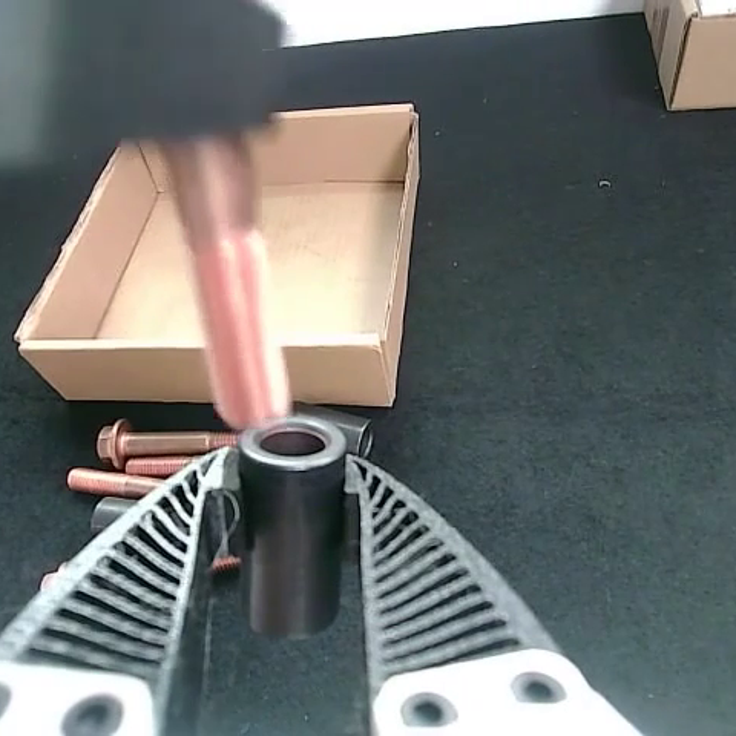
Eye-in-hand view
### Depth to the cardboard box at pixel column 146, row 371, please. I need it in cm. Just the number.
30.0

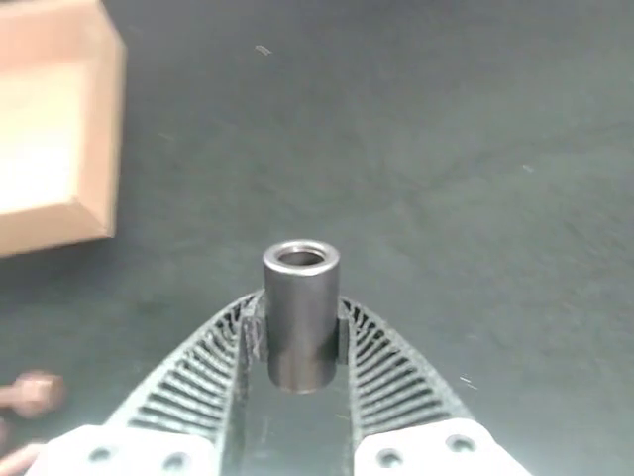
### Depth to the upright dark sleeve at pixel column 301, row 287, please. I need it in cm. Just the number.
11.0

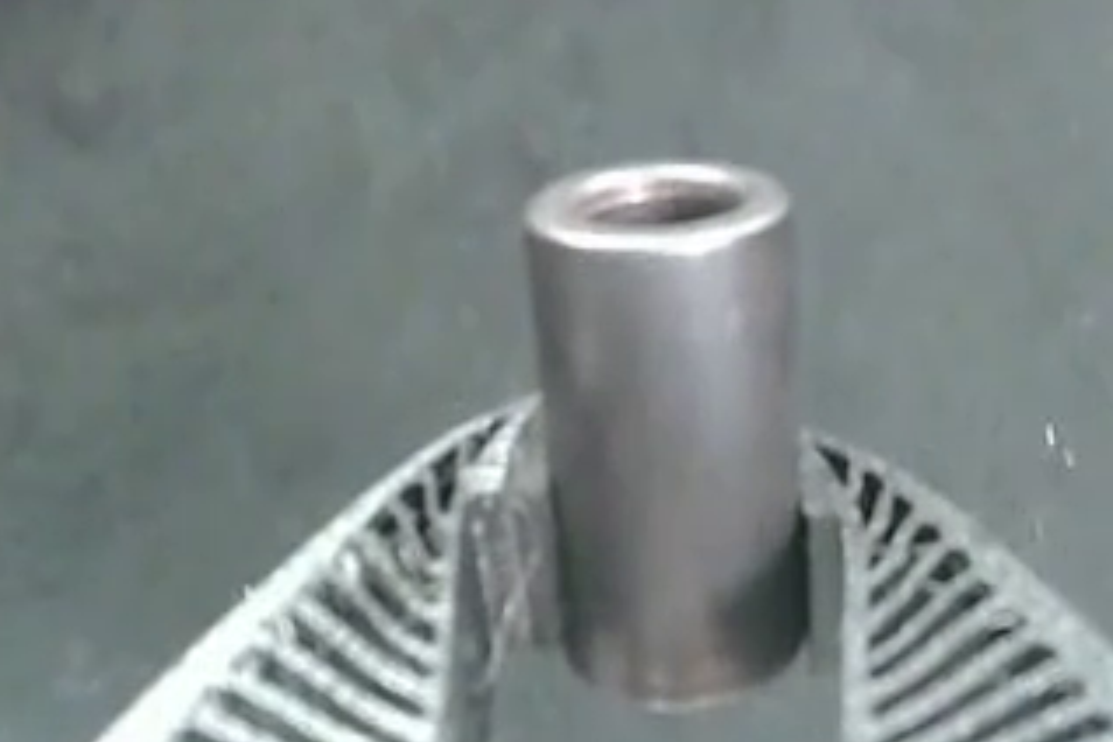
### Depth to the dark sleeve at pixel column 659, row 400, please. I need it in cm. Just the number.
11.1

